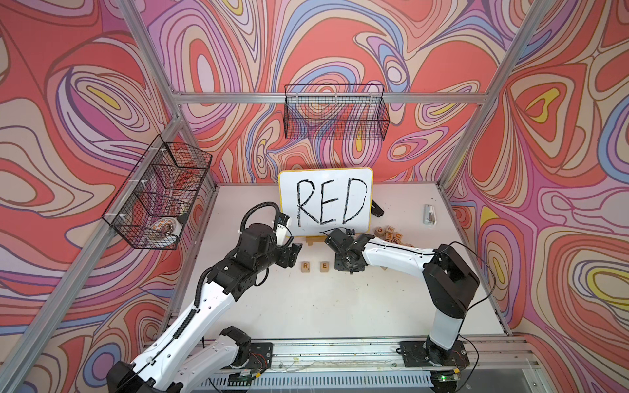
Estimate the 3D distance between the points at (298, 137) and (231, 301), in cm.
77.6
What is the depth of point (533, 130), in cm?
73.6
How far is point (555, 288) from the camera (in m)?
0.670
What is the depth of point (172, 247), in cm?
69.4
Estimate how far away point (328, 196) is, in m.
0.903
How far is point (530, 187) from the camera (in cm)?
74.4
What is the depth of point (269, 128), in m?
1.035
